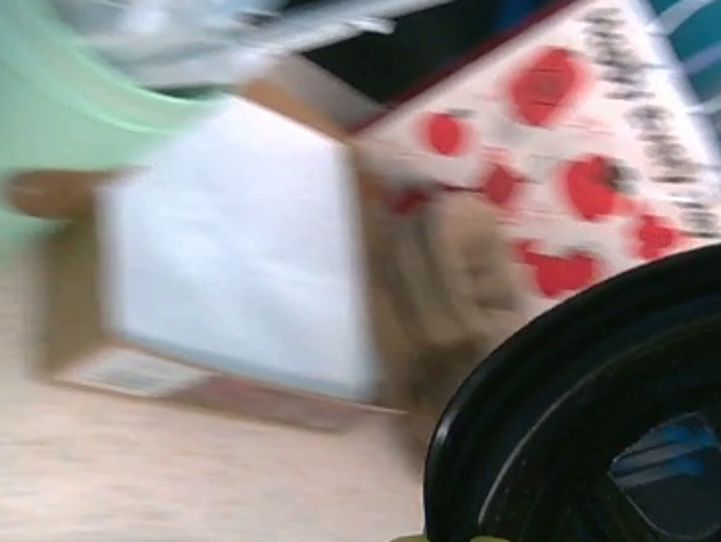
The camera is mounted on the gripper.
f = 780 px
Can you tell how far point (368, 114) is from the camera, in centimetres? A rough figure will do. 75 cm.
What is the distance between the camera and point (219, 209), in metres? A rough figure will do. 0.48 m.
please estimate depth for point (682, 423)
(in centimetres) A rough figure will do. 9 cm.
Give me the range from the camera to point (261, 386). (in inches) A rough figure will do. 16 in.
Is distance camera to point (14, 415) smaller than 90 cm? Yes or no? Yes.
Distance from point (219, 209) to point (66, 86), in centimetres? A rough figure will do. 21 cm.
